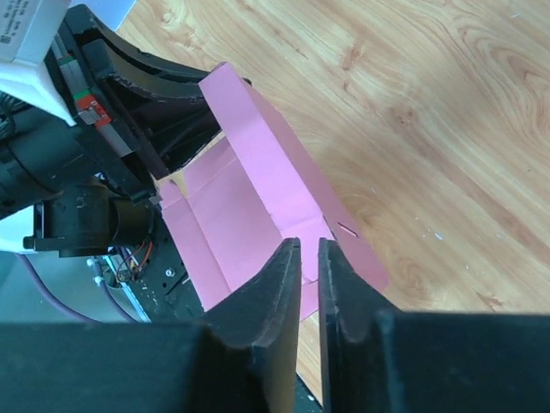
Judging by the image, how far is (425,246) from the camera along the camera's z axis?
1.314 ft

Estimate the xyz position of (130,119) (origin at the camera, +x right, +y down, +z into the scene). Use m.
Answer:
(-0.075, -0.046, 0.225)

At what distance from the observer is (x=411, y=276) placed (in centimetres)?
40.5

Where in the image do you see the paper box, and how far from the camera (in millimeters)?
(265, 177), 222 millimeters

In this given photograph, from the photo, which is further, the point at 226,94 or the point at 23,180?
the point at 226,94

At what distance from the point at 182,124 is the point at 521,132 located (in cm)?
29.8

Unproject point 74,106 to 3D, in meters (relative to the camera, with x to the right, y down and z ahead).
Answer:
(-0.090, -0.045, 0.197)

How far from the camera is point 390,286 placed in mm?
415

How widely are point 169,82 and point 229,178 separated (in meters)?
0.109

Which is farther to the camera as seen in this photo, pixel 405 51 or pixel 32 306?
pixel 32 306

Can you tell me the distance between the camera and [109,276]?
588mm

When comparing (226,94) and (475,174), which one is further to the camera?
(475,174)

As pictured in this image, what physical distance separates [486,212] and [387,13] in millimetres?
230

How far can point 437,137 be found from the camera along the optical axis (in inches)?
15.74

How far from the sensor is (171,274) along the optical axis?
53.6 centimetres

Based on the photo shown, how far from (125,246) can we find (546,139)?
47.5cm

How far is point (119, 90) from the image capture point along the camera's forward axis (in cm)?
21.0

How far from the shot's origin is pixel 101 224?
0.458m
